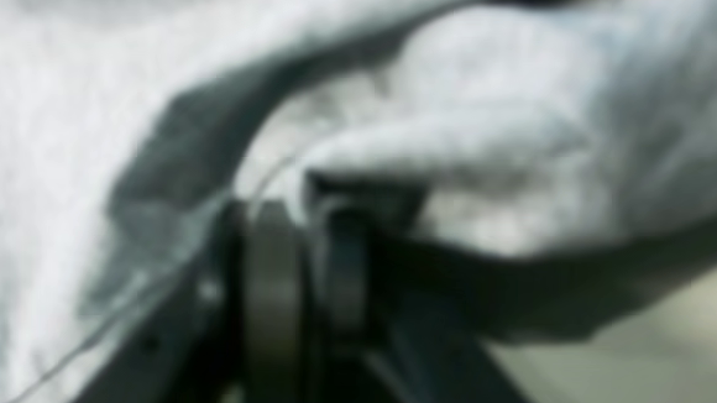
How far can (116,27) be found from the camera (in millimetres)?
141

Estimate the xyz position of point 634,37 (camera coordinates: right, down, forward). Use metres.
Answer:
(0.034, -0.020, 0.091)

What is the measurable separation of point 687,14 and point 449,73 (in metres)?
0.031

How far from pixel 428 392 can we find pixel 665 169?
44 millimetres

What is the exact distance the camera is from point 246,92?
0.121 m

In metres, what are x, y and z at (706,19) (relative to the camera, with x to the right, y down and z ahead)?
(0.042, -0.022, 0.090)

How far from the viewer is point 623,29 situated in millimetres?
92

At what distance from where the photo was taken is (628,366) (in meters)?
0.103

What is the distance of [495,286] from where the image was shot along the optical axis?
0.345 ft

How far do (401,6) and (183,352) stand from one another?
0.062 meters

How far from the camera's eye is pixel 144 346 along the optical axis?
0.266 ft

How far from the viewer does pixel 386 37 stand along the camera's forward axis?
0.373 ft

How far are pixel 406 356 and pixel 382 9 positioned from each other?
55 mm

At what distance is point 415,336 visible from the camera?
0.084 meters

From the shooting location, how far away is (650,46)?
3.56 inches

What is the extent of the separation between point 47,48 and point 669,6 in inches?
4.83

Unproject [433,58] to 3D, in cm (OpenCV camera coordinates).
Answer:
(1.1, -2.1, 10.7)
